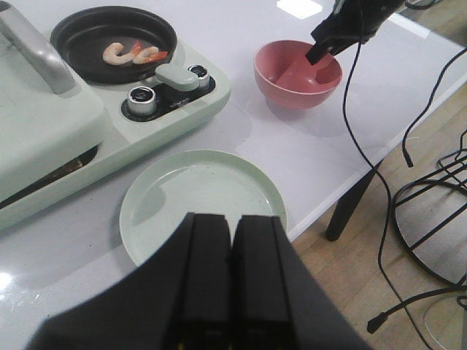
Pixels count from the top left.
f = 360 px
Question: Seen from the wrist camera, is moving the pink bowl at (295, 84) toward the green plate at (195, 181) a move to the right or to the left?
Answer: left

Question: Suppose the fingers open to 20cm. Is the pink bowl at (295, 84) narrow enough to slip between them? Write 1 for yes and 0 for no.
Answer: 1

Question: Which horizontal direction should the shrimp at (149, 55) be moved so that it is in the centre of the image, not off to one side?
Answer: right

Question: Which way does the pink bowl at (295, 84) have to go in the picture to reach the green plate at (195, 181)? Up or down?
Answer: down

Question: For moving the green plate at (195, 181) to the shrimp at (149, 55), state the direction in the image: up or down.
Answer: up

